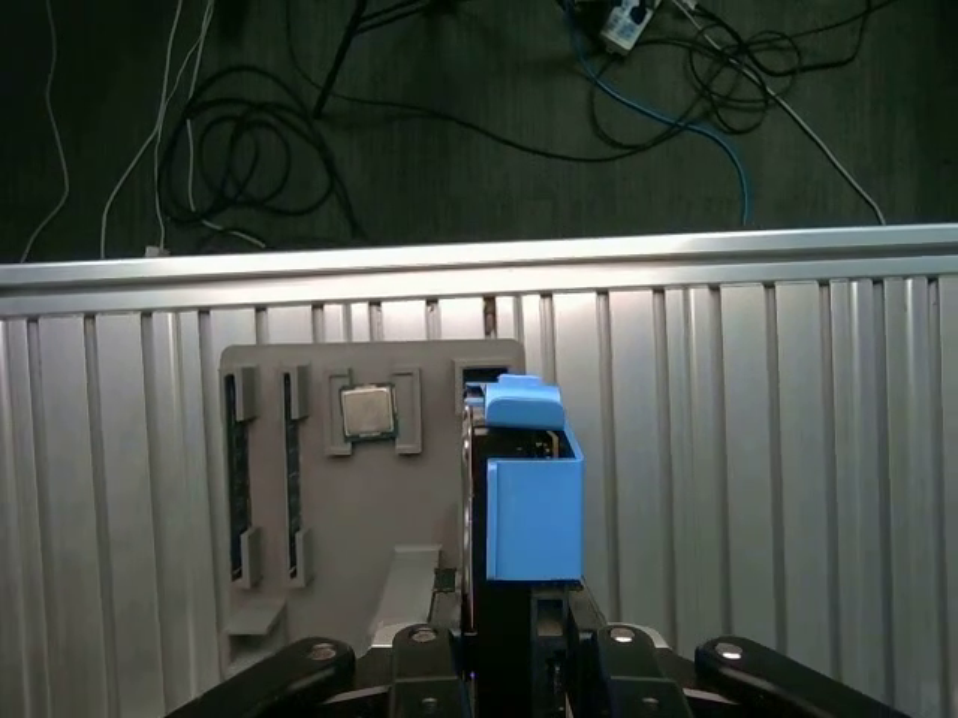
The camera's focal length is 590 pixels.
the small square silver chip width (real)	1.3 in.
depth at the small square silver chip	15.6 in.
